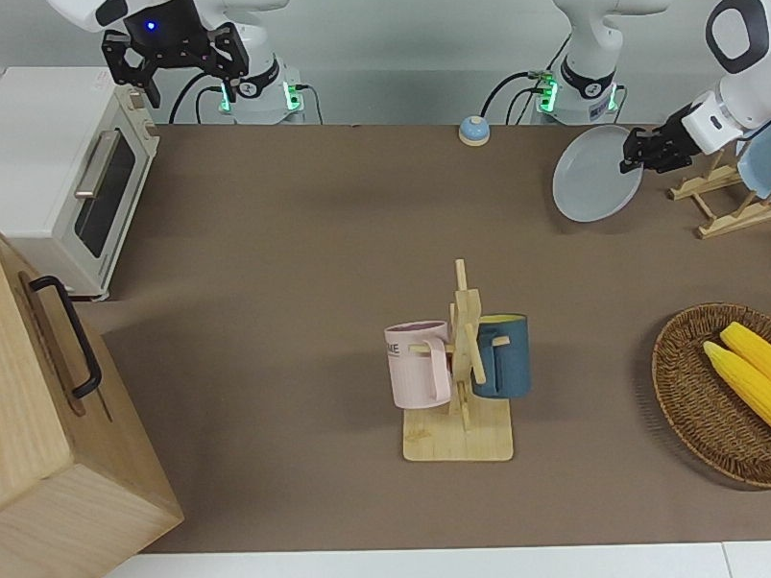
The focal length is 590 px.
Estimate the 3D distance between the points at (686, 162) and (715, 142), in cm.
16.0
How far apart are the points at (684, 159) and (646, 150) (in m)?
0.07
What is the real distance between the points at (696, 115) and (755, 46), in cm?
11.1
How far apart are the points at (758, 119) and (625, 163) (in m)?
0.23
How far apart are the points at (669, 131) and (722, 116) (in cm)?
8.9
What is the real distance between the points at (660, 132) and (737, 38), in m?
0.18
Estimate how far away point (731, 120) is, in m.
0.84
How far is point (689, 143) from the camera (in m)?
0.90
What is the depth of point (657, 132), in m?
0.94
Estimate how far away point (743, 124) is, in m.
0.84
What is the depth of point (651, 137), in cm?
94.4
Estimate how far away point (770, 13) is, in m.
0.78
